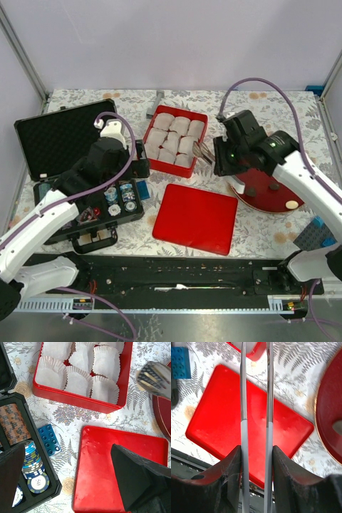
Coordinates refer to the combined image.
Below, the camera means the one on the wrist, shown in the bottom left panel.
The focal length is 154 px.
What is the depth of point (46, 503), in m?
0.328
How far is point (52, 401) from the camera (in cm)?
35.3
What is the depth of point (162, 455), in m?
0.415
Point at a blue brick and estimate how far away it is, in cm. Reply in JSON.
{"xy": [49, 440], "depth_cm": 32.3}
